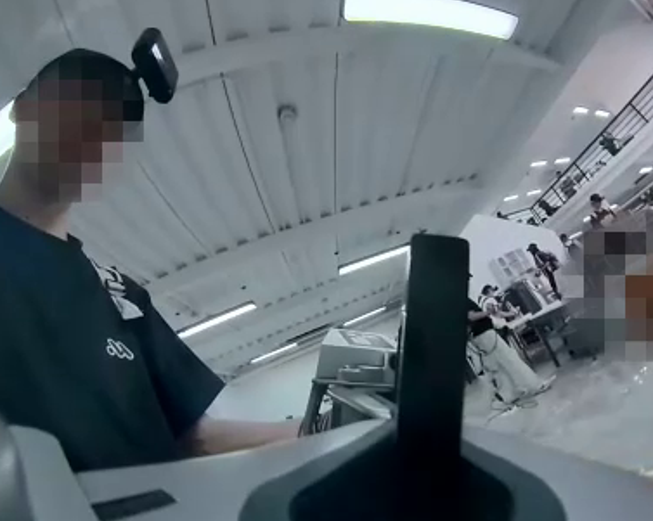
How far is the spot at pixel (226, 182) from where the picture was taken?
Approx. 7.3 ft

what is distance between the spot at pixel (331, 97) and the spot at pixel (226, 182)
Approx. 3.5 ft

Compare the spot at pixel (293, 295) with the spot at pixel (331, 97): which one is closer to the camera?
The spot at pixel (331, 97)

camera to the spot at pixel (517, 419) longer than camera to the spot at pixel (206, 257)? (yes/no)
No

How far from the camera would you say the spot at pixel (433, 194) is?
Approx. 10.4 ft

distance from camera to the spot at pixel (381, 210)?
Approx. 10.4 ft

